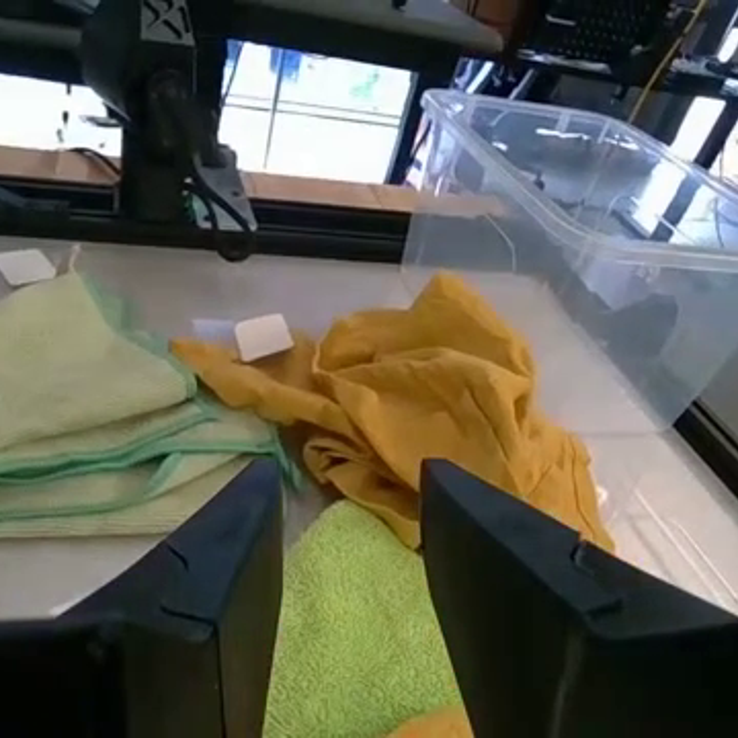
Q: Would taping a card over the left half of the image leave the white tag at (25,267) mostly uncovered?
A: No.
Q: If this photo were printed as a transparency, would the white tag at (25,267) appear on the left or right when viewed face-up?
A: Left.
